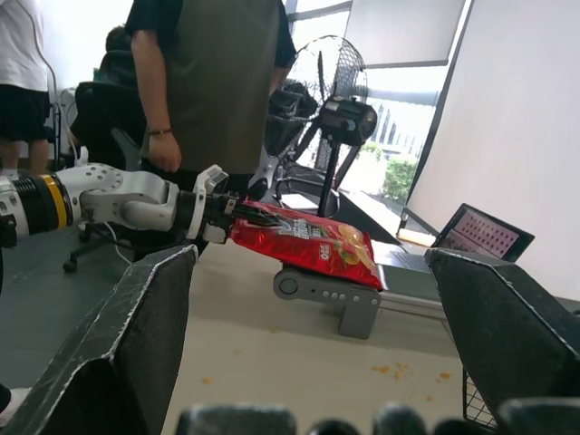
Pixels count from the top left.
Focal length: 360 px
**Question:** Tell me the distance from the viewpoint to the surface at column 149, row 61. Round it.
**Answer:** 90 centimeters

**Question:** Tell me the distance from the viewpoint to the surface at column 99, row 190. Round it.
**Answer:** 38 centimeters

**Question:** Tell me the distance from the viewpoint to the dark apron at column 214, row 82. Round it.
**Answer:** 94 centimeters

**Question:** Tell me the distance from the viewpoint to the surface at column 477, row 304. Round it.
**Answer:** 8 centimeters

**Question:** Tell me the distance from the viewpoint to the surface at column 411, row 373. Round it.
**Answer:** 42 centimeters

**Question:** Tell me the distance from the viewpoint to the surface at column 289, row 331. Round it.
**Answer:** 45 centimeters

